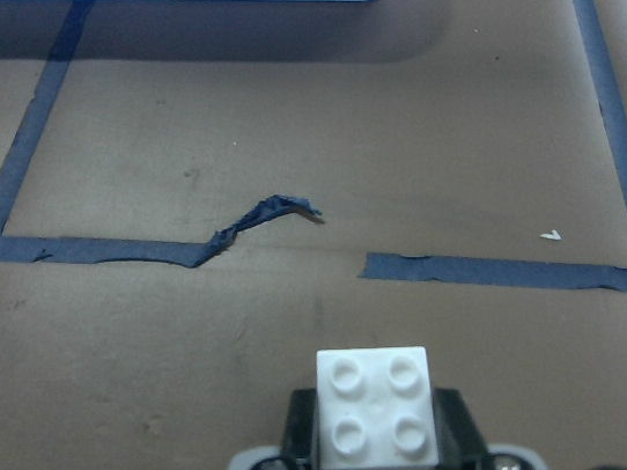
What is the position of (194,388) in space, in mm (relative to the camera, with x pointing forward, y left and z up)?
(172, 37, -48)

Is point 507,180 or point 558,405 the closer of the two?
point 558,405

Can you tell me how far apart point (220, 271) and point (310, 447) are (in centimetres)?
8.3

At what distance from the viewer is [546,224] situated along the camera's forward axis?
0.196 m

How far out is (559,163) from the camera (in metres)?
0.209

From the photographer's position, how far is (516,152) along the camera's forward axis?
21.2 centimetres

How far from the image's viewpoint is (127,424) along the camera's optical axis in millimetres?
167

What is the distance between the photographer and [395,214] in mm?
200

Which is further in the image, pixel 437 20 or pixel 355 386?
pixel 437 20

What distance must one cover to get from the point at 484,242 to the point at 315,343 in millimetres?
72

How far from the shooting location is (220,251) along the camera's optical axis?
195mm

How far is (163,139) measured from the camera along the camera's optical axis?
0.719 feet

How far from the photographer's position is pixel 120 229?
0.200 m

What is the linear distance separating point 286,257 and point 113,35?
140 mm

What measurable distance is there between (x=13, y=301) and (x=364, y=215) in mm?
126

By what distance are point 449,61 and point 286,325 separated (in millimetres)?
141

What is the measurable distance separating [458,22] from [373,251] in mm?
130

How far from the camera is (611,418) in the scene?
0.163 m

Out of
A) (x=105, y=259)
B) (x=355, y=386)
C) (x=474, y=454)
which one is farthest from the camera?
(x=105, y=259)

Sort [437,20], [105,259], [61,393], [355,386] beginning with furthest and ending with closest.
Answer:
[437,20] > [105,259] > [61,393] > [355,386]

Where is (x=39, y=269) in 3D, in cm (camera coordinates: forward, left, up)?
(19.3, 9.6, -1.2)

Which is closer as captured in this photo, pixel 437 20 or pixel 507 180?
pixel 507 180

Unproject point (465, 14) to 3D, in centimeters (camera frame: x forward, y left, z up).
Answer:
(25.2, -7.3, 10.6)
